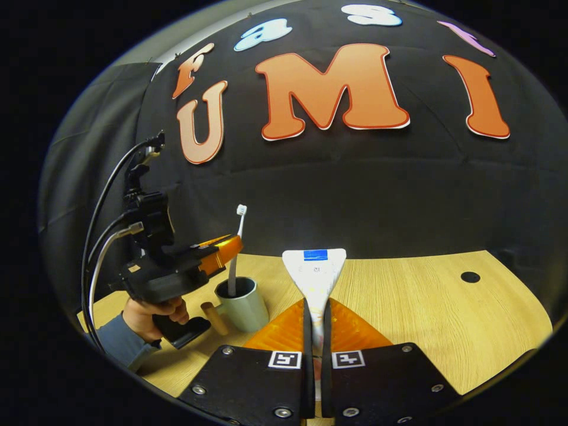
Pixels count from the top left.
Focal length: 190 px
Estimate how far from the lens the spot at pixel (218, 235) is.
Along the camera's viewing axis, the spot at pixel (218, 235) is 67 centimetres out.
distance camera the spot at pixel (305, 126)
The depth at the spot at pixel (305, 126) is 40 centimetres.
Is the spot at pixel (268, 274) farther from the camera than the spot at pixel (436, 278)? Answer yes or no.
yes
